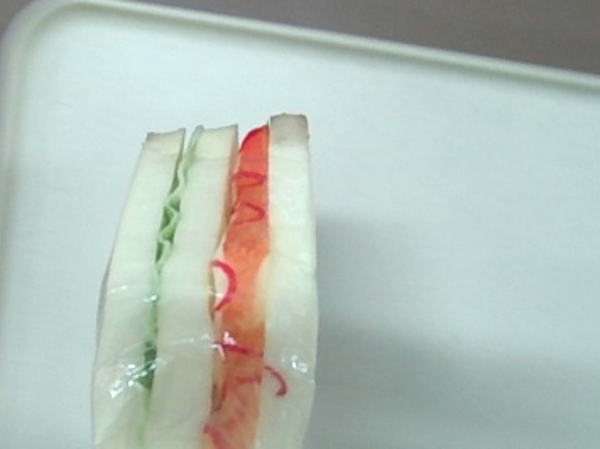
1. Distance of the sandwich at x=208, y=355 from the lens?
About 129 mm
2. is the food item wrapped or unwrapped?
Wrapped in clear plastic
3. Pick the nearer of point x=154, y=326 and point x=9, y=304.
Point x=154, y=326
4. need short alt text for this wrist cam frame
Wrapped sandwich on a pale tray
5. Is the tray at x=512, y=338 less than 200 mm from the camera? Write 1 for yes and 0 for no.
0
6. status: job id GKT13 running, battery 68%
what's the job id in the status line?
GKT13
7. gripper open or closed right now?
Can't tell, no gripper in view
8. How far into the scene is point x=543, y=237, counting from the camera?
About 318 mm
